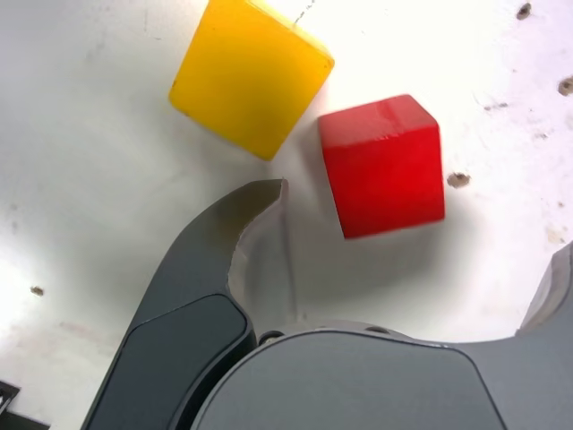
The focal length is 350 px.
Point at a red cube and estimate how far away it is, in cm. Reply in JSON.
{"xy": [382, 166], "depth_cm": 12.0}
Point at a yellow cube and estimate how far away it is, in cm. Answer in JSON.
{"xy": [251, 77], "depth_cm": 10.8}
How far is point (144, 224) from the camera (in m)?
0.188
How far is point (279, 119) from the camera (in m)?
0.116
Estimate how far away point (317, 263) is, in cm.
19.9
